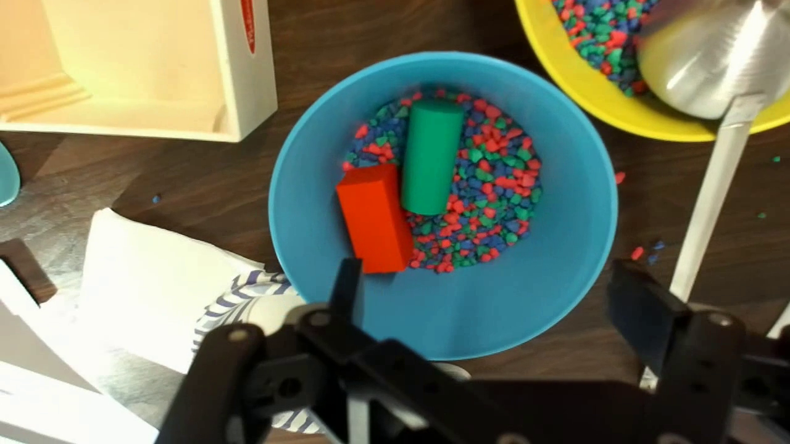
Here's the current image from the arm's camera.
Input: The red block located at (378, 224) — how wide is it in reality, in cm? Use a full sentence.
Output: The true width of the red block located at (378, 224) is 3.8 centimetres.
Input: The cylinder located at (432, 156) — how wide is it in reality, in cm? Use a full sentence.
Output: The true width of the cylinder located at (432, 156) is 2.8 centimetres.
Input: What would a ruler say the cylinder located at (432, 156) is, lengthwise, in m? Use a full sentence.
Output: In real life, the cylinder located at (432, 156) is about 0.064 metres long.
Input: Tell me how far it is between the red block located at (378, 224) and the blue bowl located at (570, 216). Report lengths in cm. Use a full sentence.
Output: The actual distance between the red block located at (378, 224) and the blue bowl located at (570, 216) is close to 10.7 centimetres.
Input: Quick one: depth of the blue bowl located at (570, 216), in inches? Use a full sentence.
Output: From where the picture was taken, the blue bowl located at (570, 216) is about 9.8 inches away.
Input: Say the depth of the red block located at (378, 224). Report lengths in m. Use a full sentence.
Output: The camera is separated from the red block located at (378, 224) by 0.260 metres.
